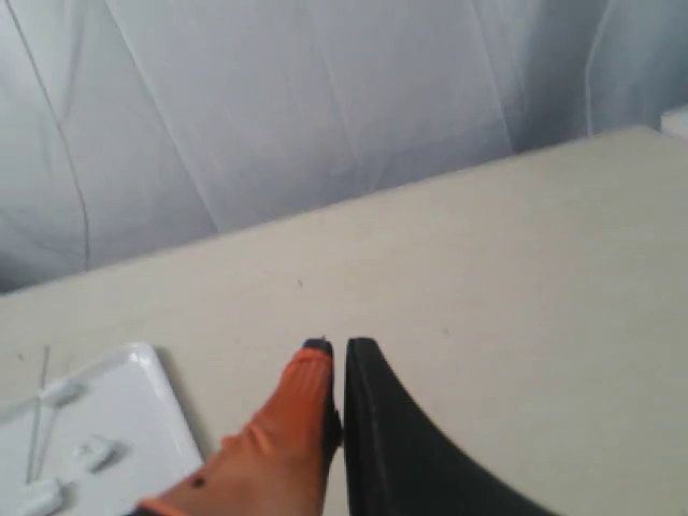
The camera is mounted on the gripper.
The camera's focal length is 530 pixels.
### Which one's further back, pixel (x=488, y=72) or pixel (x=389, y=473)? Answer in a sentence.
My answer is pixel (x=488, y=72).

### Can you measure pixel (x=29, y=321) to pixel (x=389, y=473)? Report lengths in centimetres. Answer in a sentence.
I get 69.7 centimeters.

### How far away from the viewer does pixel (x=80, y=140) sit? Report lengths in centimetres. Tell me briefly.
76.4 centimeters.

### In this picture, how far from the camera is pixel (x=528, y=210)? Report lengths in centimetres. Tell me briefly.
Around 55.0 centimeters.

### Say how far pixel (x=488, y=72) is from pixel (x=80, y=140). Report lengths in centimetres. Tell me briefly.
About 58.2 centimeters.

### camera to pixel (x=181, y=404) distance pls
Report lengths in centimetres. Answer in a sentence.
Pixel (x=181, y=404) sits about 42.9 centimeters away.

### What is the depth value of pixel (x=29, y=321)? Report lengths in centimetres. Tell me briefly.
About 64.5 centimeters from the camera.

